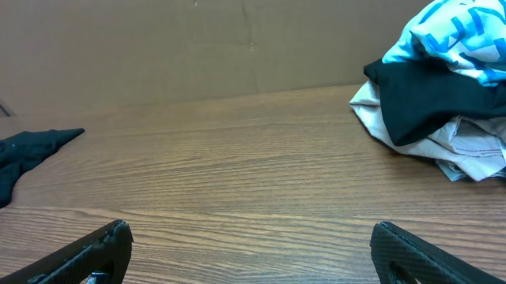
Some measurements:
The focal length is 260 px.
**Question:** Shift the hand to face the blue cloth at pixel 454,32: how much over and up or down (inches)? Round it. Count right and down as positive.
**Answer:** [9, -3]

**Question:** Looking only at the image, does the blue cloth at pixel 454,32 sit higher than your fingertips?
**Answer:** yes

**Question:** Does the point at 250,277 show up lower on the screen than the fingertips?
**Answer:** yes

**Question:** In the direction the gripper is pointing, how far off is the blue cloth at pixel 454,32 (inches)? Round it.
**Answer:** 9

